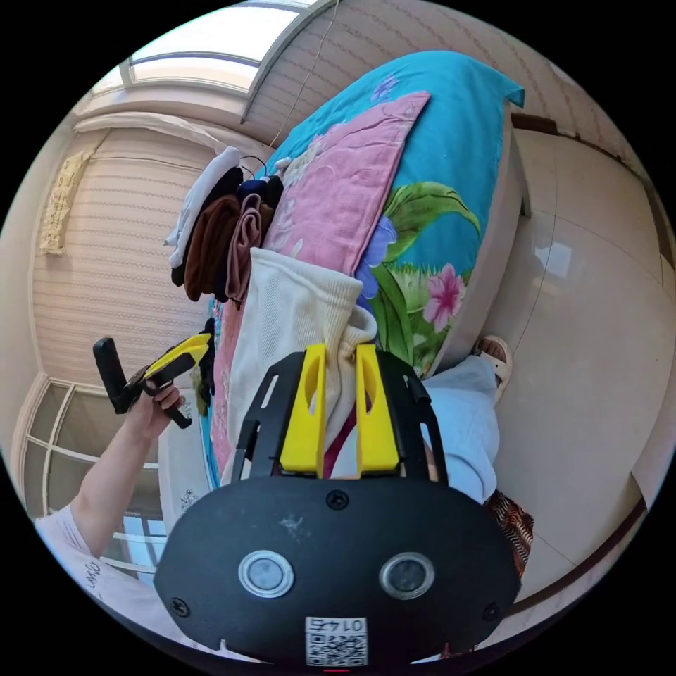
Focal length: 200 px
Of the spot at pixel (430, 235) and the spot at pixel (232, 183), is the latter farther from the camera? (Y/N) Y
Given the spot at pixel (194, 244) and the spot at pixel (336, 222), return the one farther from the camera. the spot at pixel (194, 244)
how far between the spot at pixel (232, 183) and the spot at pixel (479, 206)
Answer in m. 0.494 metres
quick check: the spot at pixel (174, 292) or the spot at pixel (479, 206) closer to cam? the spot at pixel (479, 206)
